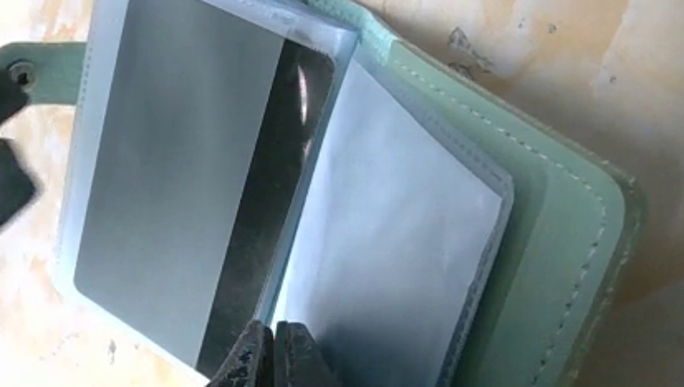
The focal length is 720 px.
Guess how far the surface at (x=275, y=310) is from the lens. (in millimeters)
Roughly 161 millimeters.
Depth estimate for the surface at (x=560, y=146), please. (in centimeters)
Roughly 10.4 centimeters.
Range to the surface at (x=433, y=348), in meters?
Roughly 0.117 meters.
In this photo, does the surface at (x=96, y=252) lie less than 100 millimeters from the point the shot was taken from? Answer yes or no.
No.
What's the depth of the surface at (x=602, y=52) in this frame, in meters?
Roughly 0.112 meters.
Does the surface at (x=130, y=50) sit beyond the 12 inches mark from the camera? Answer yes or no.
No.
